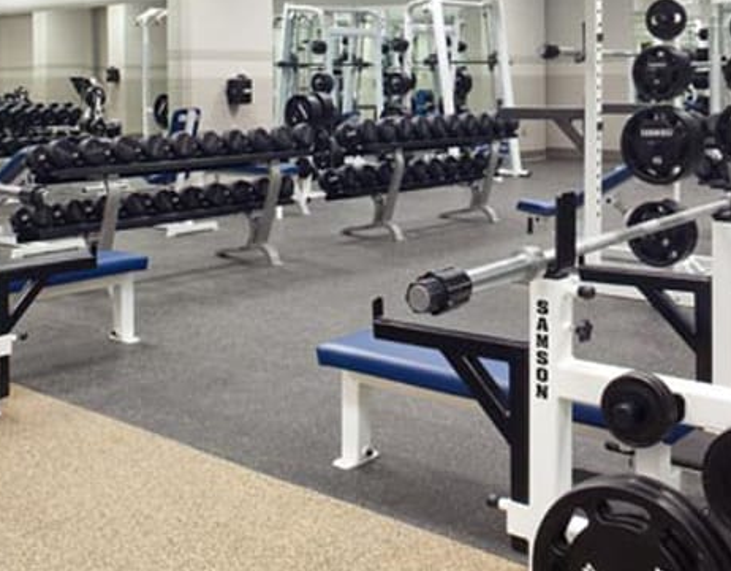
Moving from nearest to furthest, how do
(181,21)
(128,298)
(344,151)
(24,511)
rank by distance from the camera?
(24,511), (128,298), (344,151), (181,21)

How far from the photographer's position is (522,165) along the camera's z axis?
12200 millimetres

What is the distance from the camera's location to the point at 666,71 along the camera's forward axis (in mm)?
4433

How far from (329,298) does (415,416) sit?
6.16 feet

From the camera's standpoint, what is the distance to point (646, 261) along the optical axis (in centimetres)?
484

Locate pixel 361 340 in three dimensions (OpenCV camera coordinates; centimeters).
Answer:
(-1, 15, 296)

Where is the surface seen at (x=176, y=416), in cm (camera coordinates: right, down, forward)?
(-61, 42, 339)

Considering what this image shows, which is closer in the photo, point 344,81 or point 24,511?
point 24,511

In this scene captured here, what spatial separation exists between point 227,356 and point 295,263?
206 centimetres

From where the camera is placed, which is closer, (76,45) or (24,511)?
(24,511)

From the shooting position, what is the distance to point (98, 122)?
28.7 feet

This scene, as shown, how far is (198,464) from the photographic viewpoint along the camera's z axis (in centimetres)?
296

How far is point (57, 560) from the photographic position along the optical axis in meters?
2.35

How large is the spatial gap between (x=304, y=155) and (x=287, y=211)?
2.13 metres

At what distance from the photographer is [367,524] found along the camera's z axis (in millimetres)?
2567

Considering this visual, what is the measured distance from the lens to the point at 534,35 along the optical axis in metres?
12.9

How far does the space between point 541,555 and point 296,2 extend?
9959 mm

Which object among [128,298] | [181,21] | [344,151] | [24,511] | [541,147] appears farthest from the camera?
[541,147]

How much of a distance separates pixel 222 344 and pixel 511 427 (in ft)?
7.25

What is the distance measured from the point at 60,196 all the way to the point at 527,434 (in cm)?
476

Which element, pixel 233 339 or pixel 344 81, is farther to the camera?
pixel 344 81

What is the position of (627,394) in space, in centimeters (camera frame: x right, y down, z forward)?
(43, 18, 177)

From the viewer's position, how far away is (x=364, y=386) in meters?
2.94
